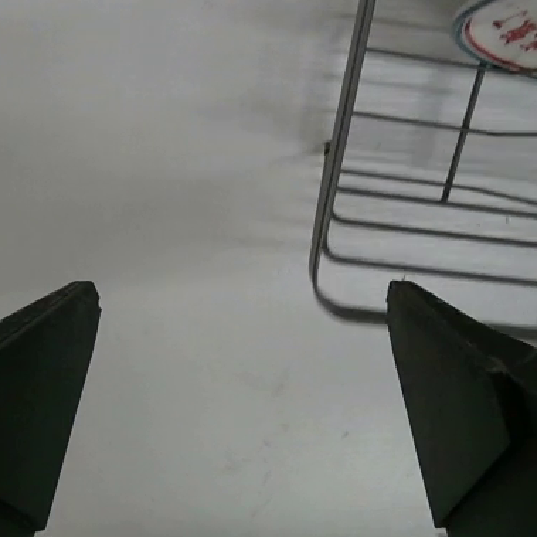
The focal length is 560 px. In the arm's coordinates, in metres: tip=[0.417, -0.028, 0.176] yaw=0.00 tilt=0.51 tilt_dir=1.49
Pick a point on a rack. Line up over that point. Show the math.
Rack: at (405, 220)
Spot straight below the gripper: (235, 150)
Error right in the image ≈ 0.097 m
Error up in the image ≈ -0.042 m
Image right, in the arm's axes = (cos(yaw), sin(yaw)) = (cos(0.00), sin(0.00)) = (1.000, 0.000)
Image up, in the arm's axes = (-sin(yaw), cos(yaw)) = (0.000, 1.000)
Move = error right × image right + error up × image up = 0.097 × (1.000, 0.000) + (-0.042) × (0.000, 1.000) = (0.097, -0.042) m
Goal = tip + move = (0.417, -0.028) + (0.097, -0.042) = (0.514, -0.070) m
Distance to move = √(0.097² + (-0.042)²) = 0.106 m
Lined up before the move (within 0.02 m)? 0.106 ≥ 0.02, so no
